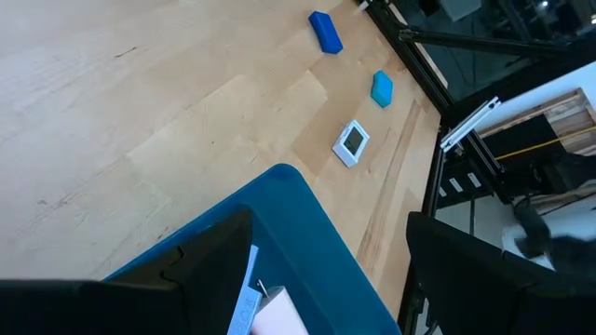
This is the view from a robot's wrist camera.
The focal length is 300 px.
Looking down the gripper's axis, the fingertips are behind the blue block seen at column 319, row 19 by 0.407 m.
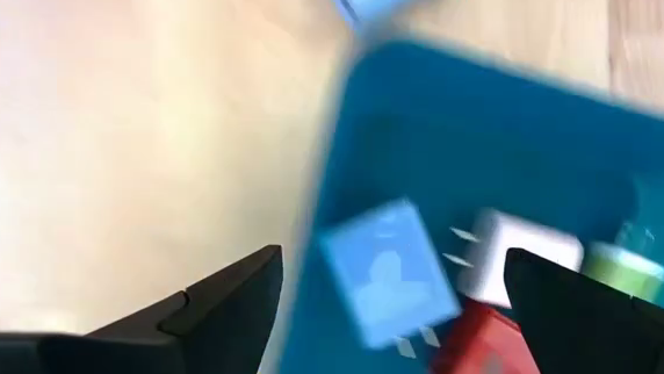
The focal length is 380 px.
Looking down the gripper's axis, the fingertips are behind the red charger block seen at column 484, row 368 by 0.043 m.
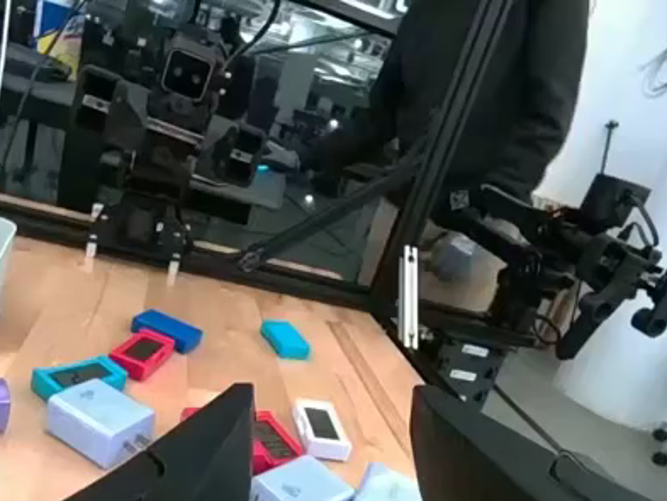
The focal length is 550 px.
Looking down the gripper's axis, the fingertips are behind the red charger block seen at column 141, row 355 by 0.336 m.
